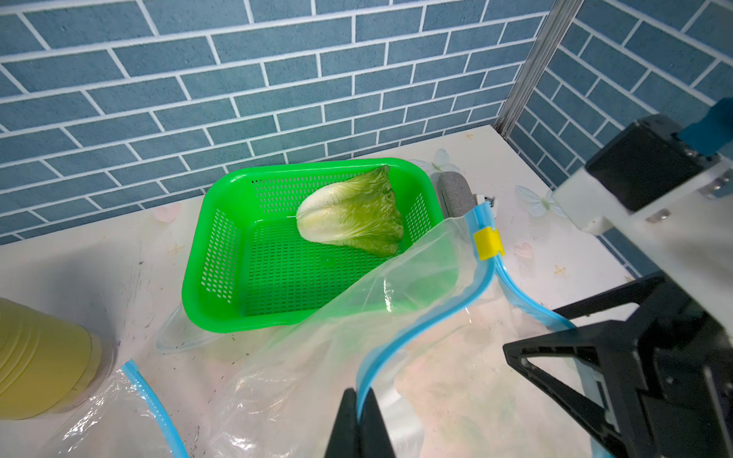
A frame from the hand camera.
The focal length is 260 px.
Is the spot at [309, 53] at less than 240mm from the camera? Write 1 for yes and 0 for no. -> 0
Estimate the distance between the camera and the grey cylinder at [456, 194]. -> about 498mm
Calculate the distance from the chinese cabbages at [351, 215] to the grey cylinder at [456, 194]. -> about 228mm
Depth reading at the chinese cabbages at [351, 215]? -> about 405mm
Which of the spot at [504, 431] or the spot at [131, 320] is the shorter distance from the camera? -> the spot at [504, 431]
